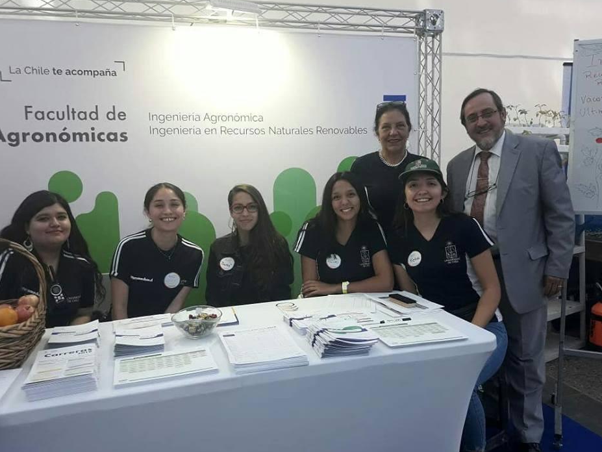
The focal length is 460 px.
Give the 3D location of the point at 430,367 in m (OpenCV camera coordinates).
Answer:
(0.40, 0.43, 1.42)

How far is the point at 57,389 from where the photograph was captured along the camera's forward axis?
114cm

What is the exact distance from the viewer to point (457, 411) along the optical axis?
1530 mm

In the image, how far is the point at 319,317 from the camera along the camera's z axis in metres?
1.69

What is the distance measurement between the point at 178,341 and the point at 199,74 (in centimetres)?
173

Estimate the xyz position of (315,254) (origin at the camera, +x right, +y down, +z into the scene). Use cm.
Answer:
(7, 14, 228)

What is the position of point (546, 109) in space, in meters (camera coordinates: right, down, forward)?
(2.86, -1.36, 5.40)

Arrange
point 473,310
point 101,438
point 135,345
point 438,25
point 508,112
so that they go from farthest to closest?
point 508,112
point 438,25
point 473,310
point 135,345
point 101,438

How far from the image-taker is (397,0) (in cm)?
475

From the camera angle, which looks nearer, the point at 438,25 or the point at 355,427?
the point at 355,427

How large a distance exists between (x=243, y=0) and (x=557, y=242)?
2.01 metres

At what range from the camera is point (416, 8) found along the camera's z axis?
4872 mm

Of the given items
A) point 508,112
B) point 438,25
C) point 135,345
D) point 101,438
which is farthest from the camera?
point 508,112

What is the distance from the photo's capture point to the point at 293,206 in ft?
9.62

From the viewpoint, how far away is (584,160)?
7.67 ft

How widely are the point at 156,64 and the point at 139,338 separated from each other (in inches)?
68.6

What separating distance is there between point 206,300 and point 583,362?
9.11ft

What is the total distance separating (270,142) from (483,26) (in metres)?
3.56

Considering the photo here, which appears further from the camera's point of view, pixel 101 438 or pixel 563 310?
pixel 563 310

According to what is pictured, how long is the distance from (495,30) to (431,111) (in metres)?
2.86

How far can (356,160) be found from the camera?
277 cm

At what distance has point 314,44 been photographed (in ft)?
9.31

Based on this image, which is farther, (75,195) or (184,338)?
(75,195)
